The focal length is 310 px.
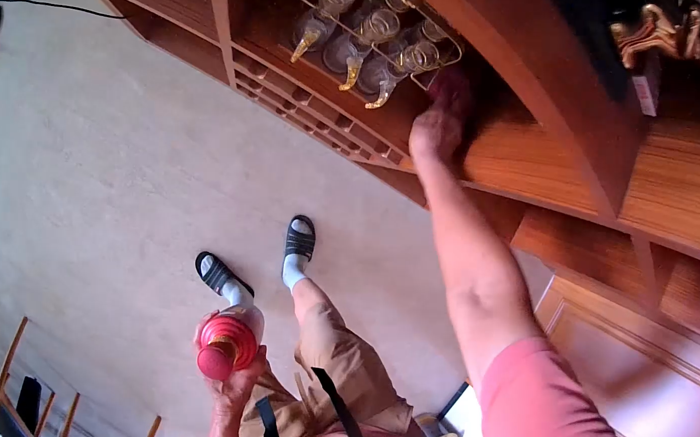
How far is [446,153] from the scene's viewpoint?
47.2cm

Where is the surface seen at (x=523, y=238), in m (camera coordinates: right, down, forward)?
(0.456, 0.054, 0.723)

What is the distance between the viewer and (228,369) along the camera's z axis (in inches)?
11.63

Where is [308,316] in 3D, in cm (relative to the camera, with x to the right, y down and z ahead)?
(-10.4, 24.3, 73.8)

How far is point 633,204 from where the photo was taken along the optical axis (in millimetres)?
218

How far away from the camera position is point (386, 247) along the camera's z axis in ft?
4.29

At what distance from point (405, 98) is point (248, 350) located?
46.2cm

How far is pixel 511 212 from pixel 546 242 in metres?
0.16

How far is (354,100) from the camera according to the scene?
460 mm

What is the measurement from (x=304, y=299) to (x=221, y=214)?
1.390ft

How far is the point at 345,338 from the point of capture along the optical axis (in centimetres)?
65.3

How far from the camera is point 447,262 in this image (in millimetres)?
339

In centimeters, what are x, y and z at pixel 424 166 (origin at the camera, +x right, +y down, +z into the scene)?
(10.9, -7.7, 43.9)

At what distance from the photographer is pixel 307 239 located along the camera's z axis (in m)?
1.11

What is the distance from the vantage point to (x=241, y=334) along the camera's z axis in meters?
0.37
